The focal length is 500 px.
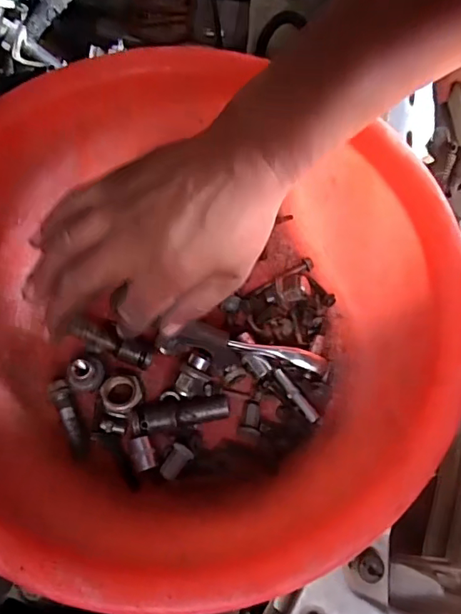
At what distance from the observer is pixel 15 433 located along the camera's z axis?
351 mm

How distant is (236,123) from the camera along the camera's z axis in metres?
0.307

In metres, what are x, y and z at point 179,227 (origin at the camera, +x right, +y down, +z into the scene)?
(-0.030, -0.045, 0.296)

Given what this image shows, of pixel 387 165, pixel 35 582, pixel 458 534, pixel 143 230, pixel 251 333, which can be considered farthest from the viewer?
pixel 458 534

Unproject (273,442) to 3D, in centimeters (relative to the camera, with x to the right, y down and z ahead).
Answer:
(3.4, 10.7, 38.0)

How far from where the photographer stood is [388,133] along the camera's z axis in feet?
1.170

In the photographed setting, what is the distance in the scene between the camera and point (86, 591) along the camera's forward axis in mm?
237

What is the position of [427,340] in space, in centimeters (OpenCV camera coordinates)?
(12.8, 2.4, 32.8)

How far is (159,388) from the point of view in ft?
1.325

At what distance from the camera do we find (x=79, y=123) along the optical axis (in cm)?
38.2

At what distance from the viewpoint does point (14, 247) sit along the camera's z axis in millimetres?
402

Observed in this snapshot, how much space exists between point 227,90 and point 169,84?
0.043m

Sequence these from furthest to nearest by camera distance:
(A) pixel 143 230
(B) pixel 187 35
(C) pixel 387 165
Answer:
1. (B) pixel 187 35
2. (C) pixel 387 165
3. (A) pixel 143 230

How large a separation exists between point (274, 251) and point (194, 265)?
160 mm

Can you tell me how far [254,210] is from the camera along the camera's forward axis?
1.006 ft

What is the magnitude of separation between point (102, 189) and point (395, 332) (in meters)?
0.224

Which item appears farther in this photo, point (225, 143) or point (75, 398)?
point (75, 398)

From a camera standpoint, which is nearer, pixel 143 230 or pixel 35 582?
pixel 35 582

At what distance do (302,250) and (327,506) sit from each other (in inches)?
8.76

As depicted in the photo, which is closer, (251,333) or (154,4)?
(251,333)

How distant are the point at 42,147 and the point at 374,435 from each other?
315mm

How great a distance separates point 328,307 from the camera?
16.67 inches
